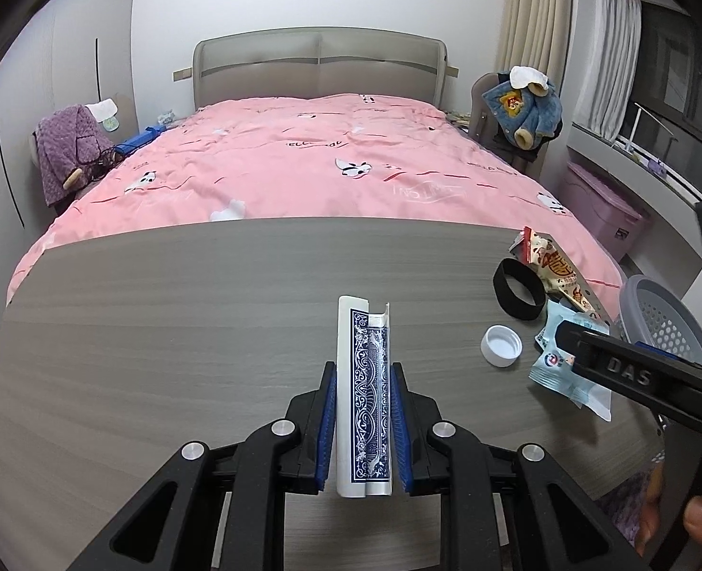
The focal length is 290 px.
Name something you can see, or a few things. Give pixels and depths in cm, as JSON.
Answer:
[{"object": "grey table", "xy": [170, 338], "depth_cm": 18.9}, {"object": "blue jacket", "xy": [522, 110], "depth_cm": 112.2}, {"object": "playing-card box", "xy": [363, 401], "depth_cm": 10.5}, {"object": "pink storage bin", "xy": [603, 205], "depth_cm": 127.4}, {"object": "pink bed", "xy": [313, 162], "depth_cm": 62.2}]

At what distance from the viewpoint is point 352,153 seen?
680mm

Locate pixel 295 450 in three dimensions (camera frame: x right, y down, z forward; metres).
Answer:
(-0.016, 0.044, 0.070)

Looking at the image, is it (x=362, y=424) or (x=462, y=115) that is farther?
(x=462, y=115)

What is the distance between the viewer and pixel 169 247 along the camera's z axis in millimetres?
269

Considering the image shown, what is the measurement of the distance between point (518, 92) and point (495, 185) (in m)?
1.088

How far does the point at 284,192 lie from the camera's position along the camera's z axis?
48.9 centimetres

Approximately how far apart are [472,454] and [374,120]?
4.423 feet

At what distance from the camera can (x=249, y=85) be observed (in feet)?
5.501

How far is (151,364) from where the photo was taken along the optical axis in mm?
171

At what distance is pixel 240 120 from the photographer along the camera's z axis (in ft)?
3.856

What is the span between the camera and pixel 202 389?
163mm

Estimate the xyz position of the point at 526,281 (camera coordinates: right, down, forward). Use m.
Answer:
(0.170, -0.006, 0.249)

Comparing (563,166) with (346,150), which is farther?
(563,166)

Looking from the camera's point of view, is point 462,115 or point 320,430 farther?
point 462,115

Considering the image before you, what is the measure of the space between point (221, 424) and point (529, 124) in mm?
1673

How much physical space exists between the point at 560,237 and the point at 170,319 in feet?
2.192

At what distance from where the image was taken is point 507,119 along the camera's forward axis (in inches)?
47.01
